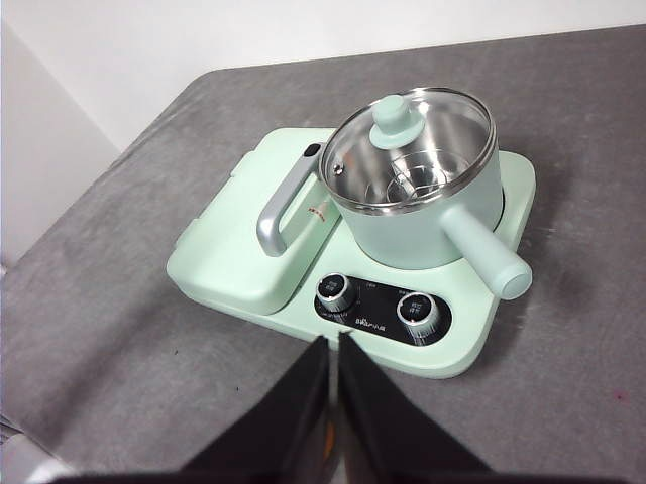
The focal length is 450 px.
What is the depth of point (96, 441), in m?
0.502
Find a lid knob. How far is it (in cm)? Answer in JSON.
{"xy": [398, 125], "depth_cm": 38.0}
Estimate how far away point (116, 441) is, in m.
0.493
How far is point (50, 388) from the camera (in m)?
0.582
